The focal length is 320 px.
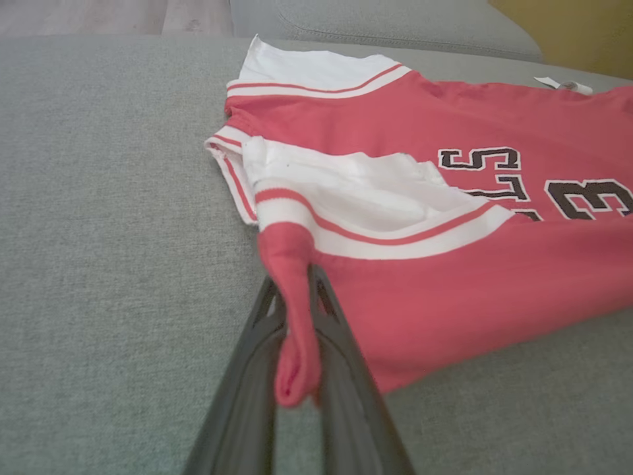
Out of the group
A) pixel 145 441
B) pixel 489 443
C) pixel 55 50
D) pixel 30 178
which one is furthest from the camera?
pixel 55 50

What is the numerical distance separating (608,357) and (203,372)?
20.1cm

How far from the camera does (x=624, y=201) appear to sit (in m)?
0.23

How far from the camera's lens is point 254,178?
172mm

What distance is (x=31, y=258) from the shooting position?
5.49 inches

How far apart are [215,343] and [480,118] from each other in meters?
0.25

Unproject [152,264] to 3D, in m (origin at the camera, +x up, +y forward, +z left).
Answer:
(-0.013, 0.148, 0.078)

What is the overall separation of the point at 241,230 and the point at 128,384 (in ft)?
0.28

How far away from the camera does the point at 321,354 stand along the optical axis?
0.241 ft

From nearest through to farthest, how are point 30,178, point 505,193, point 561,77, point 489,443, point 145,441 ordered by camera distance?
1. point 145,441
2. point 489,443
3. point 30,178
4. point 505,193
5. point 561,77

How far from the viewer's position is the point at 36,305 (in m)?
0.13

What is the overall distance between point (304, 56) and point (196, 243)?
0.739 feet

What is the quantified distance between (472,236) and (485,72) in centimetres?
28.2

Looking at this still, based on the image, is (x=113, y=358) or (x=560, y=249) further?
(x=560, y=249)

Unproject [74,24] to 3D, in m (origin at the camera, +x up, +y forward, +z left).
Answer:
(0.805, 1.140, 0.908)

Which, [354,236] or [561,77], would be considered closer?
[354,236]

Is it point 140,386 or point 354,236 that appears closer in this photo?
point 140,386

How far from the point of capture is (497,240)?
0.17 m

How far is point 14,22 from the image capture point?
1.08 meters

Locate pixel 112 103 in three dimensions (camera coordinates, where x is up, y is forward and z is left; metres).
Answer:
(0.097, 0.223, 0.147)

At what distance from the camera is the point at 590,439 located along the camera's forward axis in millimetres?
142

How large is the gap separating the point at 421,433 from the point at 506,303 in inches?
2.73

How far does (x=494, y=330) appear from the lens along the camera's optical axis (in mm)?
142
